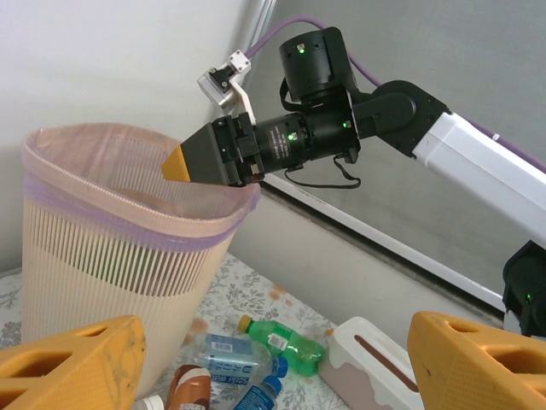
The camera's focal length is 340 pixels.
Operator: Is the camera closer to the bin at (102, 256) than to the green bottle at (288, 343)? True or false?
Robot: True.
Operator: Tell me the distance from the viewpoint to the spot at pixel (316, 295). Give it in centimetres. Tell me briefly.
Robot: 93.0 cm, roughly.
Operator: If I'm looking through this camera, how far away is the spot at pixel (445, 96) (centimetres)? Tell me briefly.
Robot: I'd say 69.3 cm.
Operator: Judge whether the spot at pixel (149, 126) lies more than 50 cm away from the camera. True or false?
Robot: True.
Operator: Looking at this photo, would you say the spot at pixel (317, 131) is nearer to the camera than the spot at pixel (444, 236)? True or false?
Robot: True.
